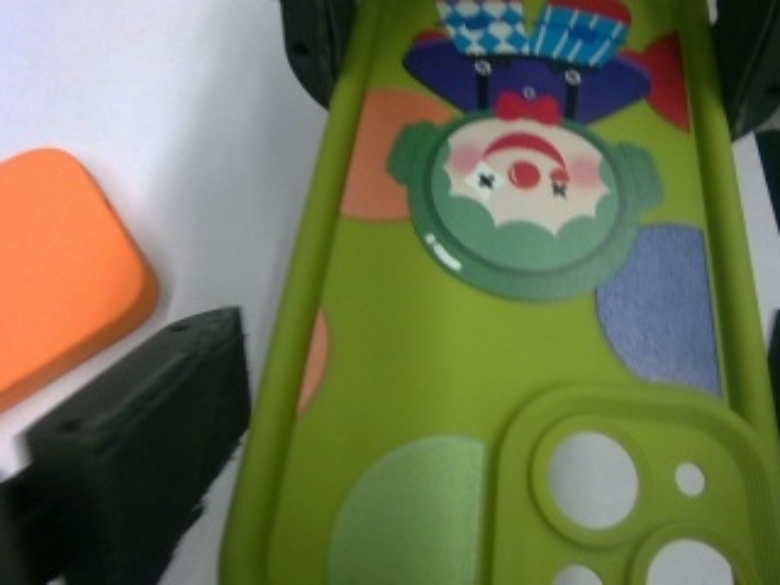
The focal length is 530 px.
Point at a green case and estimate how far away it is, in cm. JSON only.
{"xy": [515, 420], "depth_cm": 7.4}
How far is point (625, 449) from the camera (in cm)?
7.4
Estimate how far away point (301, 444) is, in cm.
7.3
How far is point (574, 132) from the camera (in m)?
0.097
